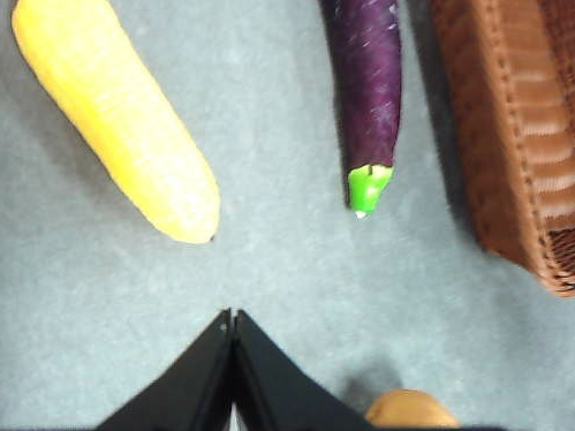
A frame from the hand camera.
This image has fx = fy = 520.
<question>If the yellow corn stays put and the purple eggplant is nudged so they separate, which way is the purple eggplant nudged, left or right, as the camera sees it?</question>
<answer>right</answer>
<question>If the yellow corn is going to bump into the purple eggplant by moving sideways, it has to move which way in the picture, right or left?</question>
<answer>right</answer>
